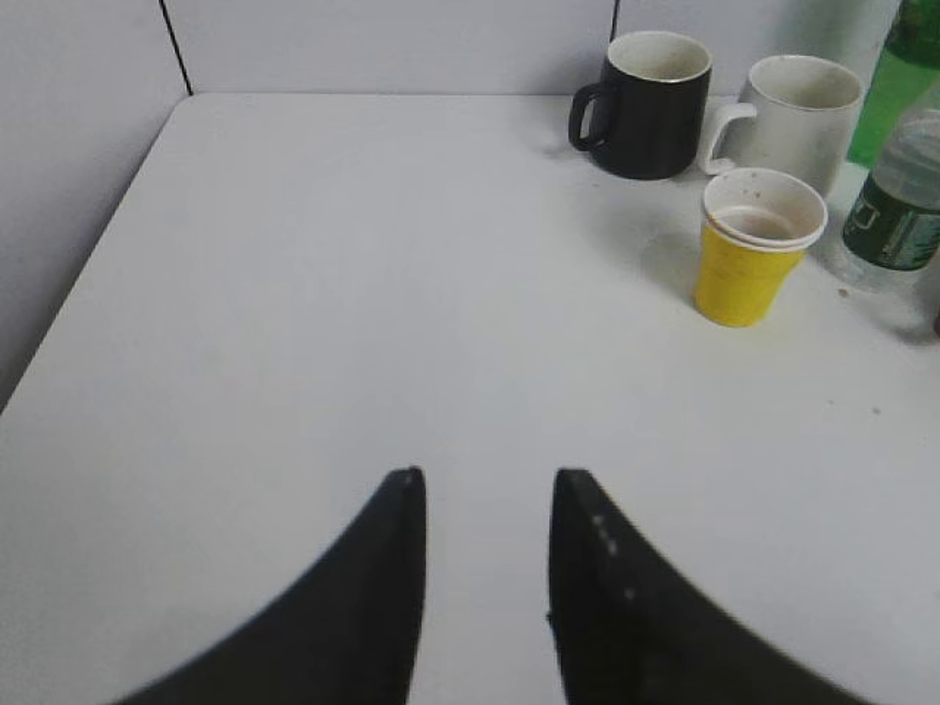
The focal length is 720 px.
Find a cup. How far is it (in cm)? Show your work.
Location: (651, 94)
Edges: (624, 175), (653, 31)
Apparent size = √((653 − 624)² + (175 − 31)²) = 147 px
Physical size ≈ 11.8 cm
Depth = focal length × physical size ÷ apparent size = 720 × 11.8 ÷ 147 = 57.8 cm
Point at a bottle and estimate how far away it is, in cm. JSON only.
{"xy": [908, 62], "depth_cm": 53.7}
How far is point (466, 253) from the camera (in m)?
0.531
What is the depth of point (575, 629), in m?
0.099
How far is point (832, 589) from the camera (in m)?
0.359
